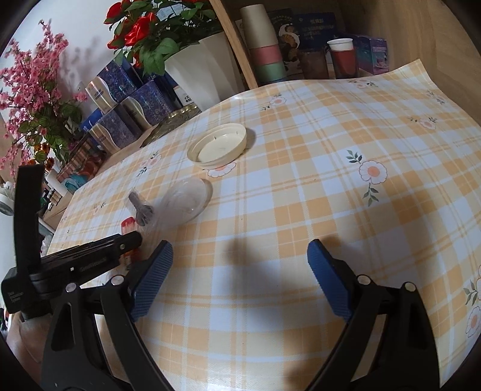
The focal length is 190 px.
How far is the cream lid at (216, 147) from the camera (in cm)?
28.0
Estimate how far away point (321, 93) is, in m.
0.272
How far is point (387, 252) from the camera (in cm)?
9.9
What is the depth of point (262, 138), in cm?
24.4
